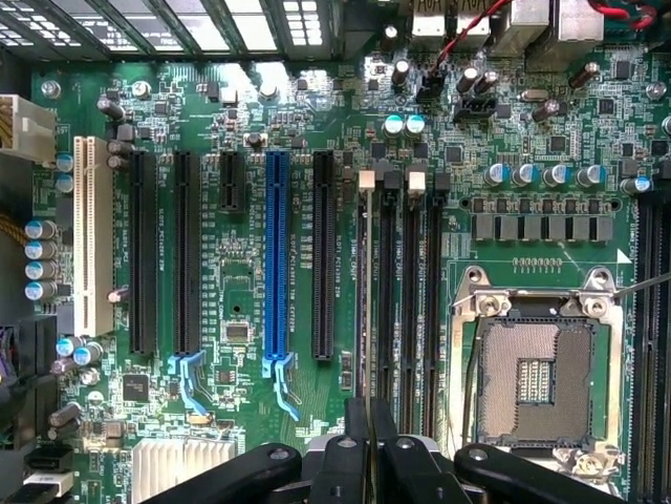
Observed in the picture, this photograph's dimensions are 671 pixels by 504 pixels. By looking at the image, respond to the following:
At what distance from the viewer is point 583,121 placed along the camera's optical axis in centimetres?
18.2

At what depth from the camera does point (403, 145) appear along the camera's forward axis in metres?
0.185

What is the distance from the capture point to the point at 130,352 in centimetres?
18.1

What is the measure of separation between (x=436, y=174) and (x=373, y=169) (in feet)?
0.096

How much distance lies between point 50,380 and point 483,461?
7.29 inches

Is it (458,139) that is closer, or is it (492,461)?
(492,461)

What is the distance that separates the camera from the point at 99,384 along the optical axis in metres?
0.191

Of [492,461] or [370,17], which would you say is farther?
[370,17]

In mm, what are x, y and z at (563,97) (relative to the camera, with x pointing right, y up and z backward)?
(102, 71, -182)

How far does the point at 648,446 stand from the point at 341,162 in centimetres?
18.8

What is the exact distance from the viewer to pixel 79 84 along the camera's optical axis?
187 millimetres

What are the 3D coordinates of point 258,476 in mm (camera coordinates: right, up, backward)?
(-17, -48, -91)

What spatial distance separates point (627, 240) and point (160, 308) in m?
0.213

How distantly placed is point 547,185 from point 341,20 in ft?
0.369

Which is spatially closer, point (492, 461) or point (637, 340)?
point (492, 461)

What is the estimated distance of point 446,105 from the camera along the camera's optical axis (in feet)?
0.602

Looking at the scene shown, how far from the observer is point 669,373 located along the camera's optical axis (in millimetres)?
179

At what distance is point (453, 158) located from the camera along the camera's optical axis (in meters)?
0.183

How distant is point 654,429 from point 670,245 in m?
0.083

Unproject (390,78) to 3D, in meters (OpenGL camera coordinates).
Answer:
(0.025, 0.080, -0.184)

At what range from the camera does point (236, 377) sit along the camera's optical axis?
189 millimetres
